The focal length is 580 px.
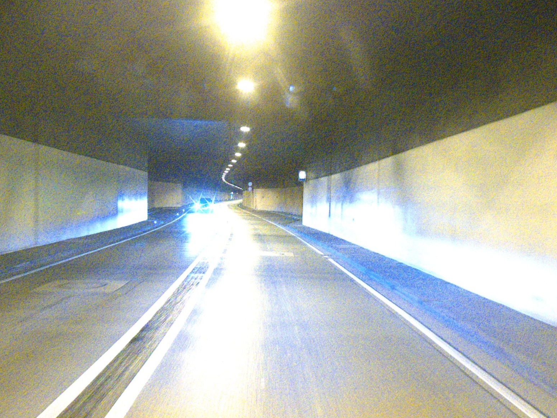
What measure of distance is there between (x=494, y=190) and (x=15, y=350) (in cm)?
692

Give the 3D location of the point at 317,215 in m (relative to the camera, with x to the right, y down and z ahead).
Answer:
(2.08, 0.33, 31.07)

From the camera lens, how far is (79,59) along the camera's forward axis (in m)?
17.4

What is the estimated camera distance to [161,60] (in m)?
15.0

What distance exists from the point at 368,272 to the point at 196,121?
650 inches

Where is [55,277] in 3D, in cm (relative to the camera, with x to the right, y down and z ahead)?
(-421, 124, 1098)

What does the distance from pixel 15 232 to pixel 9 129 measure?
96.1 inches

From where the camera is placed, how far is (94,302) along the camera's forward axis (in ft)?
28.0

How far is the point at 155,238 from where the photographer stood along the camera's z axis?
21399mm

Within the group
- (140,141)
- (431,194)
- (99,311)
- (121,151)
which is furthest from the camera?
(140,141)

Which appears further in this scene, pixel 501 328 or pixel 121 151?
pixel 121 151

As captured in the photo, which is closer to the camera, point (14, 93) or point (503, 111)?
point (503, 111)

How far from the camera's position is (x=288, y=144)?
122 ft

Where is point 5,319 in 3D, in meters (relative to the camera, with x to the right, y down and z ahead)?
(-3.42, 1.32, 7.28)

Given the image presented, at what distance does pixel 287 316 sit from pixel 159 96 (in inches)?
666

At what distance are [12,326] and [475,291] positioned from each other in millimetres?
6760

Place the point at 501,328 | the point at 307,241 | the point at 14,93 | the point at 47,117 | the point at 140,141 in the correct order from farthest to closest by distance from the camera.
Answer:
the point at 140,141
the point at 307,241
the point at 47,117
the point at 14,93
the point at 501,328

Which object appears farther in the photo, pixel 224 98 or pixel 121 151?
pixel 121 151

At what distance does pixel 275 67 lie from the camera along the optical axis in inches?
573

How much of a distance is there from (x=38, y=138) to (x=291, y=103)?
8965mm

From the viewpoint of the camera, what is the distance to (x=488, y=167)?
29.8ft

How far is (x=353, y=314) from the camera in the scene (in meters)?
8.08

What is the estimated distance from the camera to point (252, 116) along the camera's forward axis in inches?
995
